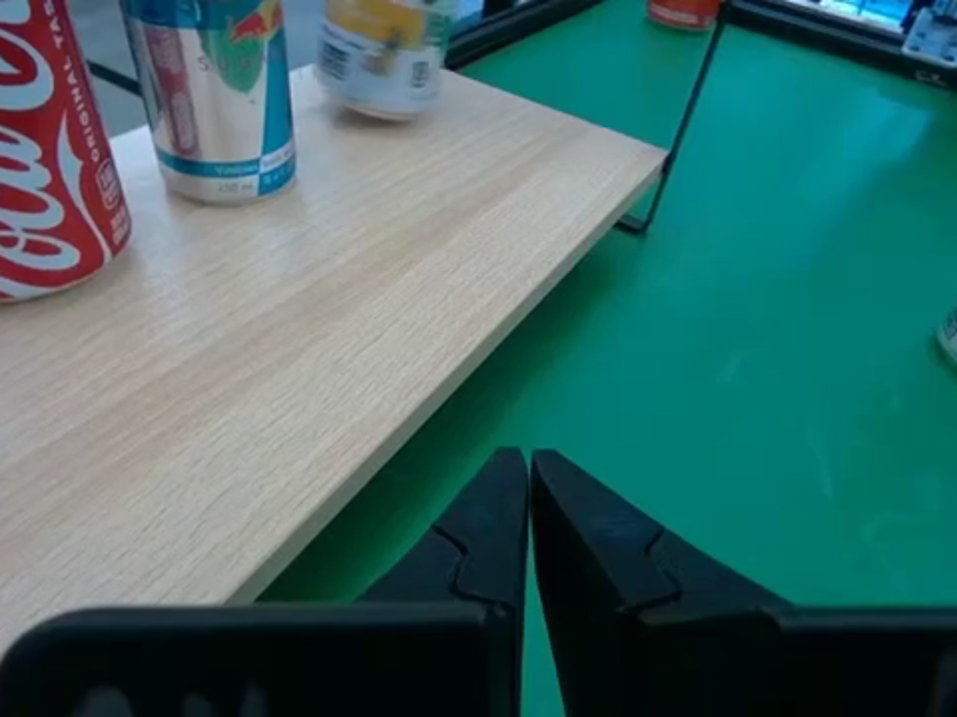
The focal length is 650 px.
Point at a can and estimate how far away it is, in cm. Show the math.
Pixel: (210, 50)
Edges: (147, 105), (287, 90)
Size in pixels = sqrt((287 - 147)^2 + (105 - 90)^2) = 141 px
Actual size: about 5.0 cm
Distance = focal length * actual size / size in pixels = 650 * 5.0 / 141 = 23.0 cm
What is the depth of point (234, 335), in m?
0.203
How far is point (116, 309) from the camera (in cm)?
20.5
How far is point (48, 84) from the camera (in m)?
0.165
